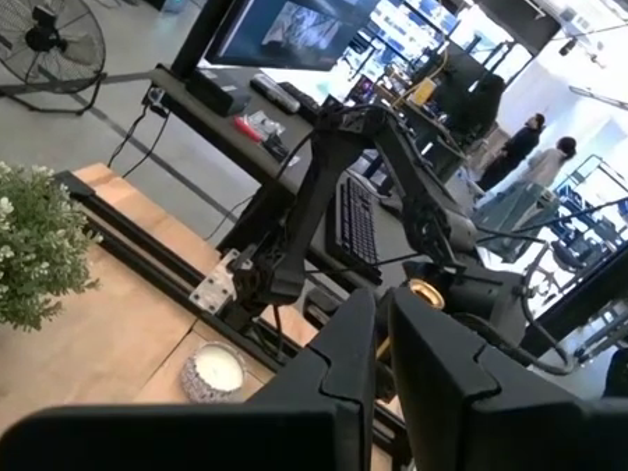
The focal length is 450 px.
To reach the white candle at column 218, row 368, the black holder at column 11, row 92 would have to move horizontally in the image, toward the right.
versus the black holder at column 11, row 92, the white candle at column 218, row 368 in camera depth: closer
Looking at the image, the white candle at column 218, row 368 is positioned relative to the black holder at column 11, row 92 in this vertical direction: down.
